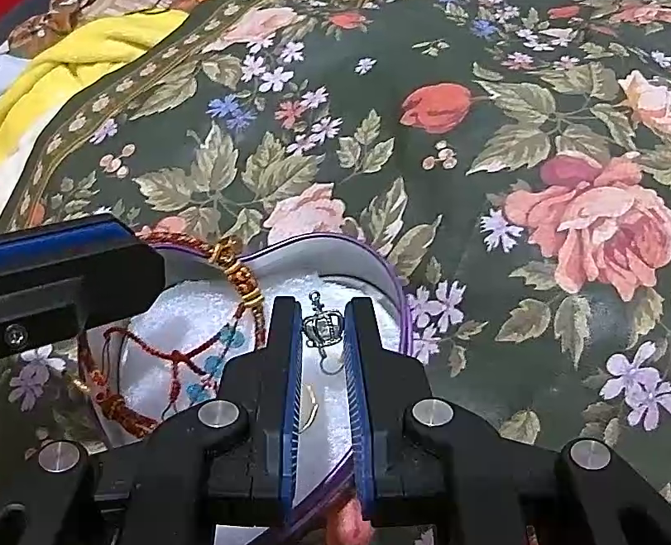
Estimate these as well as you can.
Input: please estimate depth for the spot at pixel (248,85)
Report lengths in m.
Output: Approximately 0.233 m.
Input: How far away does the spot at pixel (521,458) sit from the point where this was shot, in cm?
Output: Approximately 7.5 cm.
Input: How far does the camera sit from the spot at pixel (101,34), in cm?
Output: Looks like 35.9 cm.
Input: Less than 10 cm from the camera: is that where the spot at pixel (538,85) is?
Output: Nope.
